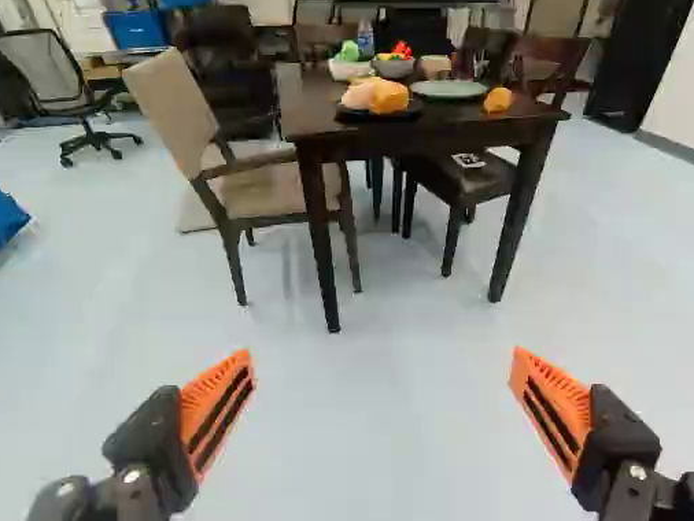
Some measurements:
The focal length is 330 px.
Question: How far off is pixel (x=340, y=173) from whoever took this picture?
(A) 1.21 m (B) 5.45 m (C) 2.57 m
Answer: (A) 1.21 m

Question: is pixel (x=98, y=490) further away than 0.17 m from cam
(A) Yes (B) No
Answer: (B) No

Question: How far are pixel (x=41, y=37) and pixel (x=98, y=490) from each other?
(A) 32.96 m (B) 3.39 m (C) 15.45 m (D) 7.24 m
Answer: (B) 3.39 m

